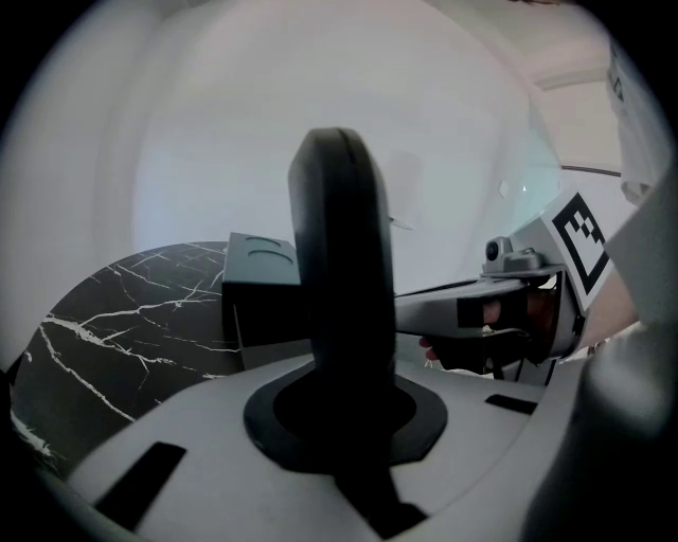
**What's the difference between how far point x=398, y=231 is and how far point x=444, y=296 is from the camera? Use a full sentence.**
Relative to the camera, point x=398, y=231 is deeper than point x=444, y=296 by 53.9 cm.

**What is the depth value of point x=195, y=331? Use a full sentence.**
Measured from the camera, point x=195, y=331 is 15.3 cm away.

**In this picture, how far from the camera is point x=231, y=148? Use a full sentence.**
In this image, the depth of point x=231, y=148 is roughly 42.2 cm.

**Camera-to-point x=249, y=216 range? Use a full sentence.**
The z-distance from the camera to point x=249, y=216 is 52.8 cm.

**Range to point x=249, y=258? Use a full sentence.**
Point x=249, y=258 appears at a camera distance of 24.1 cm.

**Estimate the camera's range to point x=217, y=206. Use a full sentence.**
Looking through the camera, point x=217, y=206 is about 49.0 cm away.

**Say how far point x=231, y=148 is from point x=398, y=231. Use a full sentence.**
The segment joining point x=231, y=148 and point x=398, y=231 has a length of 71.8 cm.

